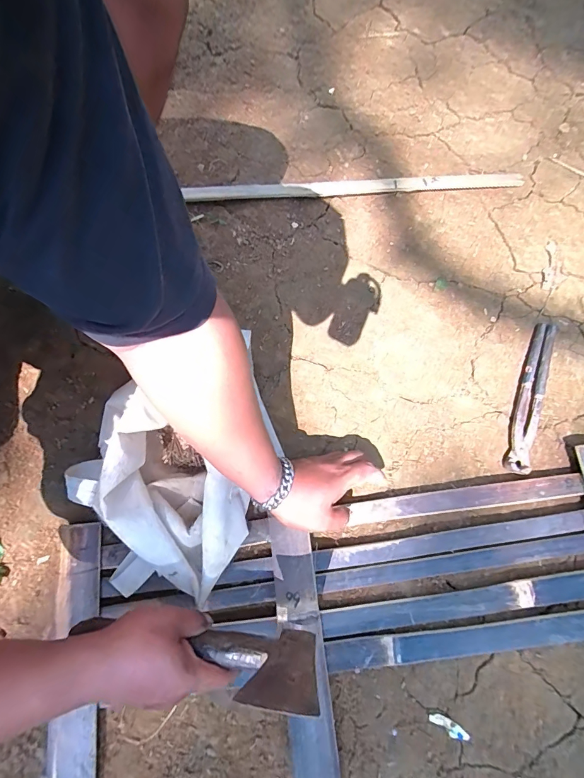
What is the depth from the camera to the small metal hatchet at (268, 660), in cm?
34.7
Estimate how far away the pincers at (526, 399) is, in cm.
53.2
